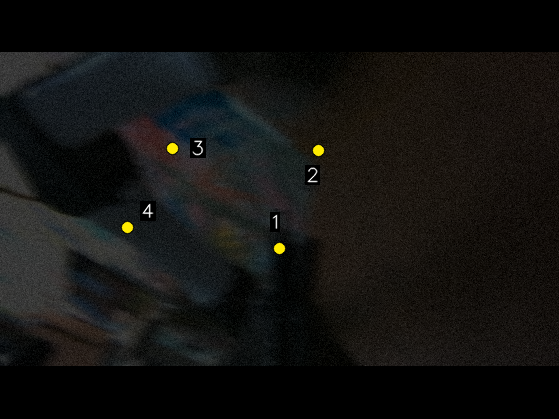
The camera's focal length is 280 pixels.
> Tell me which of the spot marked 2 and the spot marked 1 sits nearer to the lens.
the spot marked 1
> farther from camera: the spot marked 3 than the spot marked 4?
yes
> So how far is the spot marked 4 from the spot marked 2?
around 669 mm
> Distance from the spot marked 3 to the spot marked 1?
around 1049 mm
